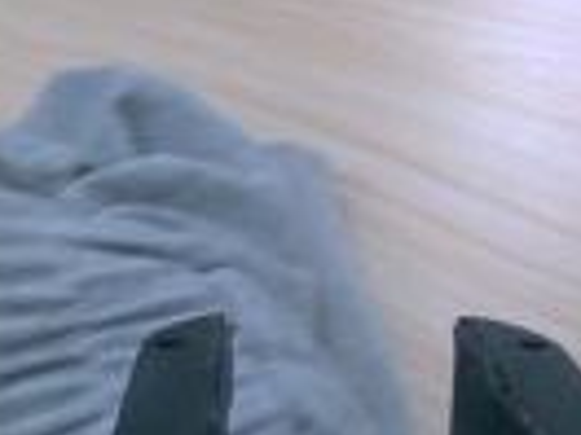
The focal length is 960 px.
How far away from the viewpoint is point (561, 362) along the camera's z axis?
0.307 ft

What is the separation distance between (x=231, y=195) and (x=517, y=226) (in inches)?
2.77

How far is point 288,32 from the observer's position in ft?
1.067

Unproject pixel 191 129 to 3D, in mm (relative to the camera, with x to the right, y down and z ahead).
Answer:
(-26, -22, 251)

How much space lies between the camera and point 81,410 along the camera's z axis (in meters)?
0.182

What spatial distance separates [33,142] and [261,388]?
0.104 metres

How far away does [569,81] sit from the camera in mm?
279

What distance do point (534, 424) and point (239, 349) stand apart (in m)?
0.114

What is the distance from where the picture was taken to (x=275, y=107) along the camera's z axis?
0.295 m

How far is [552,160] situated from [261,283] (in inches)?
3.50

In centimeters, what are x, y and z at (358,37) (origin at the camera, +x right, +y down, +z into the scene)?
(2.1, -5.7, 31.6)

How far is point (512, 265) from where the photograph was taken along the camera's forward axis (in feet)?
0.751

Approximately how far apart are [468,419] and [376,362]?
4.18 inches

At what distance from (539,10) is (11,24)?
0.192 meters

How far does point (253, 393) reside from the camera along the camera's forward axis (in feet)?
0.576

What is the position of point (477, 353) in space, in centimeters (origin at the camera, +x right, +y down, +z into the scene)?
(1.9, 1.4, 9.7)

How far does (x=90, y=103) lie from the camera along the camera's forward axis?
256 millimetres

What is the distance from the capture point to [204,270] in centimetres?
21.6
